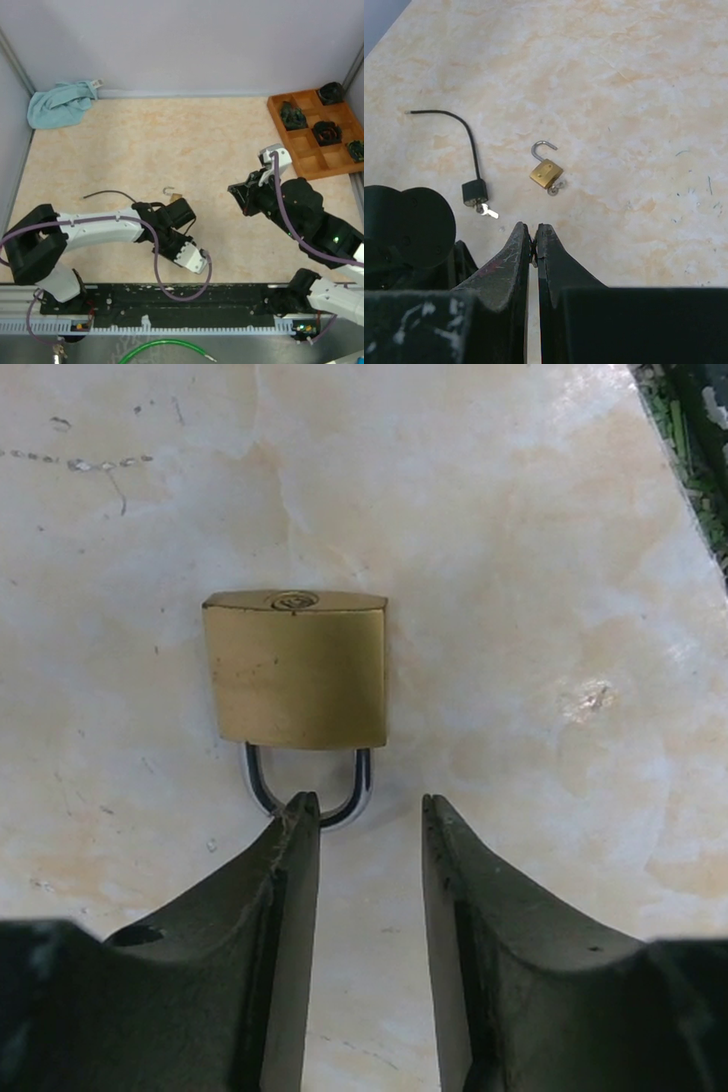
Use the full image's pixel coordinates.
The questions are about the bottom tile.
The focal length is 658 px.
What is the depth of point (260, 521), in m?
0.13
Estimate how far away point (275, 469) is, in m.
0.12
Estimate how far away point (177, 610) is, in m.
0.14
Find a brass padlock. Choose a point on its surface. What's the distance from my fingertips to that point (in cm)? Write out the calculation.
Where the fingertips would meet: pixel (370, 813), depth ~ 14.9 cm
Brass padlock: pixel (296, 667), depth ~ 13.0 cm
Ahead = object depth - fingertip depth = 13.0 - 14.9 = -1.9 cm
Right of the fingertips ~ -1.5 cm
Down from the fingertips ~ -3.1 cm
Total distance = sqrt(ahead**2 + right**2 + down**2) = sqrt((-1.9)**2 + (-1.5)**2 + (-3.1)**2) = 3.9 cm
